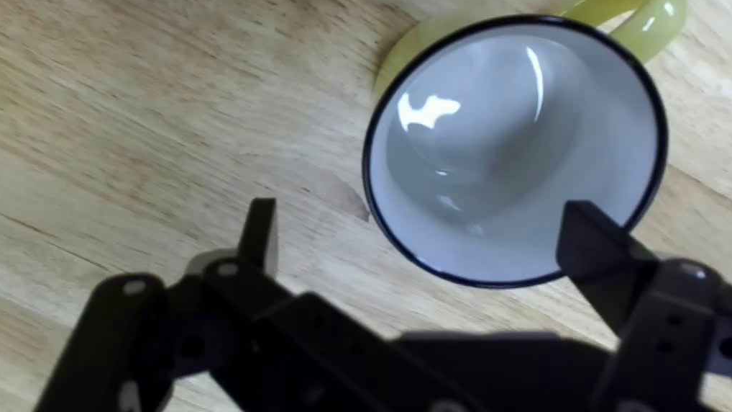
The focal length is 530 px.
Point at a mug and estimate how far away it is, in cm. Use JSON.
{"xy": [519, 126], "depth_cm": 24.8}
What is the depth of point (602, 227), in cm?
13.7
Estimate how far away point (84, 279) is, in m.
0.30
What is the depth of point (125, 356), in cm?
8.9
